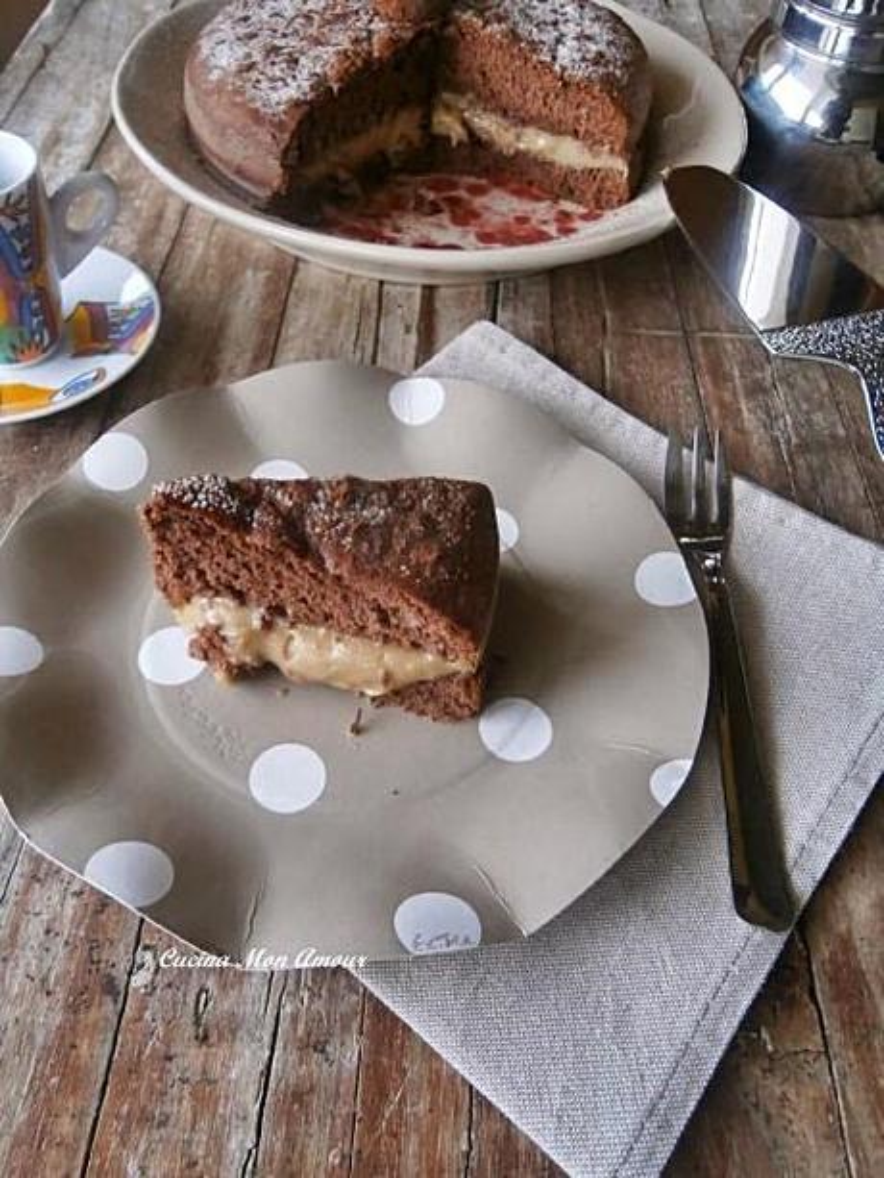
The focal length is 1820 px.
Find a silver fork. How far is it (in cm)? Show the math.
Pixel: (731, 688)
Edges: (696, 431), (769, 927)
Size in pixels = √((769 − 696)² + (927 − 431)²) = 501 px
True size ≈ 13.0 cm
Depth = focal length × true size ÷ size in pixels = 1820 × 13.0 ÷ 501 = 47.2 cm
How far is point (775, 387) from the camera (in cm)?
59.5
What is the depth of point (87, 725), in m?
0.460
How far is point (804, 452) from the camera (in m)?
0.569
